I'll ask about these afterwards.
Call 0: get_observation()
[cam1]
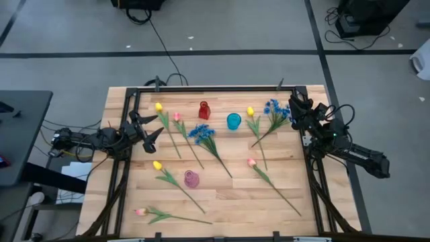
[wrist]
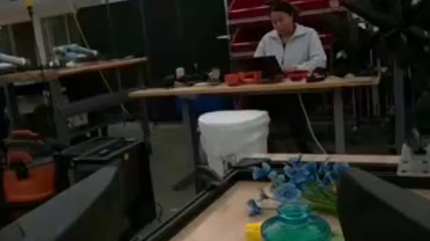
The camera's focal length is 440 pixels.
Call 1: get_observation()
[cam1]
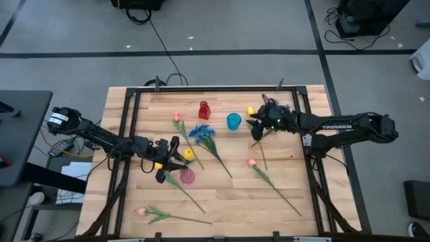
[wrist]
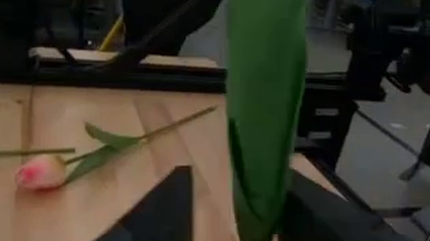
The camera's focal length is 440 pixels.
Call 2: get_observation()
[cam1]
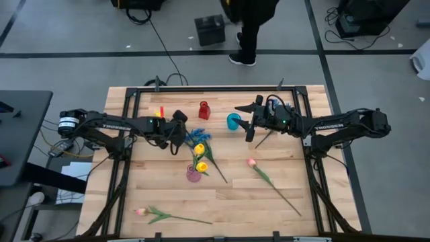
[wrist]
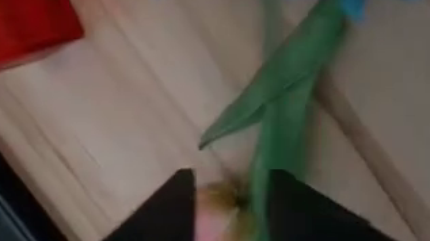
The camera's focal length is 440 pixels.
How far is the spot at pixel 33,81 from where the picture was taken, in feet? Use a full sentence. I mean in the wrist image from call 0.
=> From where the picture was taken, the spot at pixel 33,81 is about 11.0 ft away.
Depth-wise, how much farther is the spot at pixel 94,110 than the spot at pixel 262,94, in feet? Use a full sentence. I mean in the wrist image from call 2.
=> The additional distance from the camera to the spot at pixel 94,110, beyond the spot at pixel 262,94, is 0.2 ft.
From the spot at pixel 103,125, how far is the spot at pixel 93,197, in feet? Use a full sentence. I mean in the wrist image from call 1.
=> As the crow flies, the spot at pixel 103,125 to the spot at pixel 93,197 is 0.5 ft.
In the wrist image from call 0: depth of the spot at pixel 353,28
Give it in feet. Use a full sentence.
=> The distance between the lens and the spot at pixel 353,28 is 2.0 ft.
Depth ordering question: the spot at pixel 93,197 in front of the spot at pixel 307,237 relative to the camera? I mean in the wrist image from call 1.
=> No
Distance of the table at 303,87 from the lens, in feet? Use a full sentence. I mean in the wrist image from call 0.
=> The z-distance from the camera to the table at 303,87 is 9.0 ft.
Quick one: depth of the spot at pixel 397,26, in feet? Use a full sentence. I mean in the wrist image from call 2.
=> In camera coordinates, the spot at pixel 397,26 has a depth of 0.5 ft.
